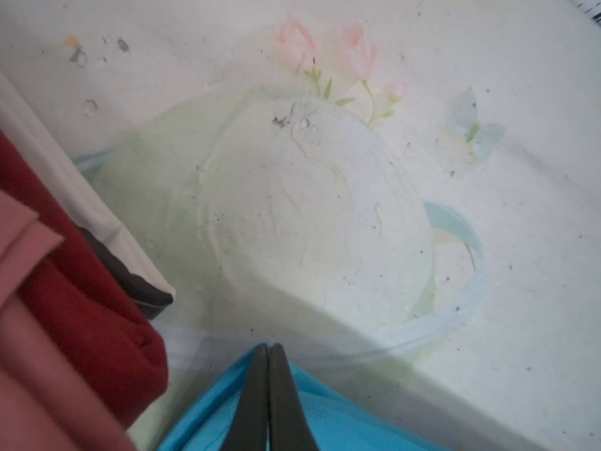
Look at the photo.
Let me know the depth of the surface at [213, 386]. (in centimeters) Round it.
roughly 12 centimeters
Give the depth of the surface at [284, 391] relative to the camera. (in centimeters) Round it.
roughly 7 centimeters
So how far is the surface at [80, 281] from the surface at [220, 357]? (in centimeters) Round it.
roughly 7 centimeters
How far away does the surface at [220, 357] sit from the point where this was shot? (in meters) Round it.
roughly 0.12 meters
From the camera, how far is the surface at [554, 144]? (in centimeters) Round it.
roughly 21 centimeters
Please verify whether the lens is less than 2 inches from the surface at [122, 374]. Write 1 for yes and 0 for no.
0
